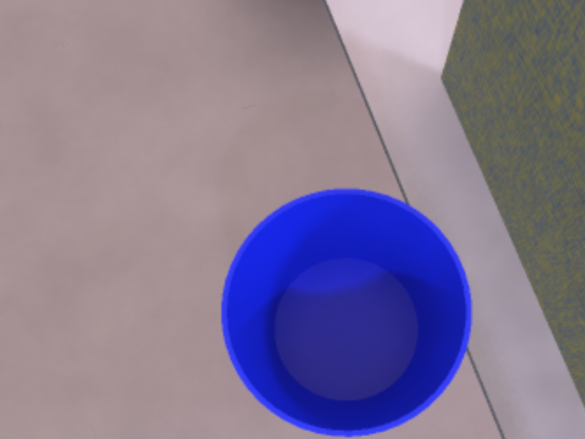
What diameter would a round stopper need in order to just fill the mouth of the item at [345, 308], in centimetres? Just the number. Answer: 9.8
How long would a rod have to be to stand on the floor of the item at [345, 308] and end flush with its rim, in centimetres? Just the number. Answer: 7.3
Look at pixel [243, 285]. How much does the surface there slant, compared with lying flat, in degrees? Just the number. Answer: 83
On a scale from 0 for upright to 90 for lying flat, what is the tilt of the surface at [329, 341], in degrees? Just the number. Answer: 90
